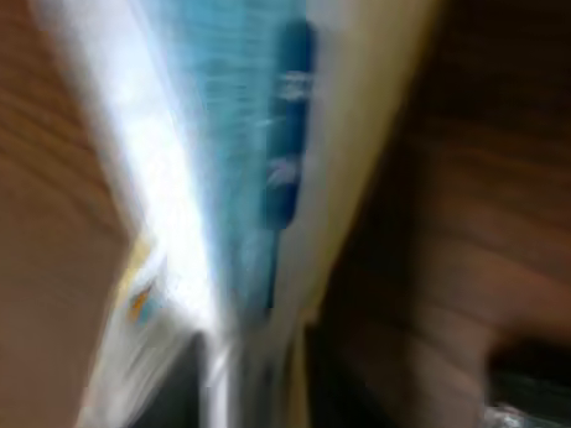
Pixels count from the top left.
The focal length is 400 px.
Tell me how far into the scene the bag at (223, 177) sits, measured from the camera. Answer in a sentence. It's 0.125 metres away.
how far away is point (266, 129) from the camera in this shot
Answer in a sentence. The camera is 0.123 metres from point (266, 129).
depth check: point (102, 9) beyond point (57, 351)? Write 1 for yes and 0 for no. 0
